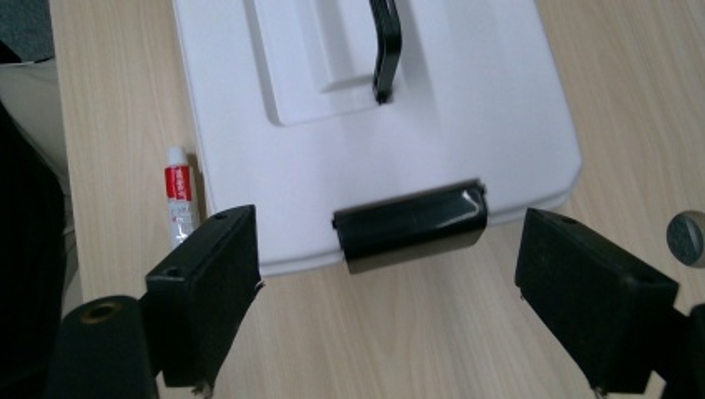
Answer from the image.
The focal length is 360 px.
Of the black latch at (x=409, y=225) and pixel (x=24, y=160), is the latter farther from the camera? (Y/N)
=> Y
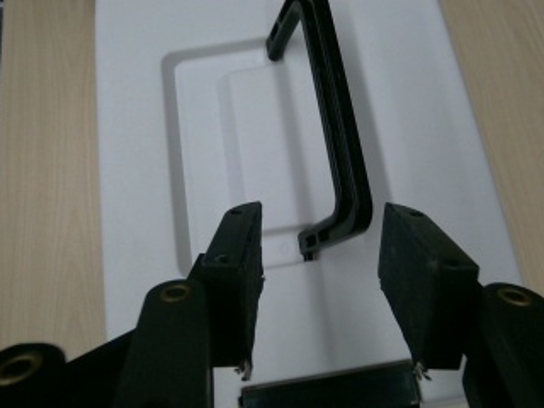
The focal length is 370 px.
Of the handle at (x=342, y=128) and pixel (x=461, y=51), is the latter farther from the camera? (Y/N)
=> Y
